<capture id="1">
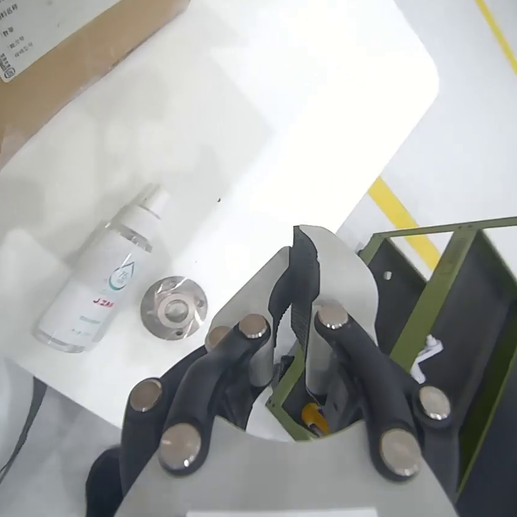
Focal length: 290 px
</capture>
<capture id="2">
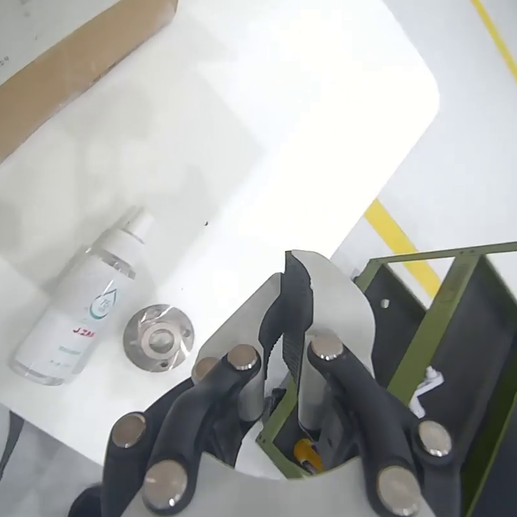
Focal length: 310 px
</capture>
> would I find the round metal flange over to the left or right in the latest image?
left
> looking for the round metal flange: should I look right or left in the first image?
left
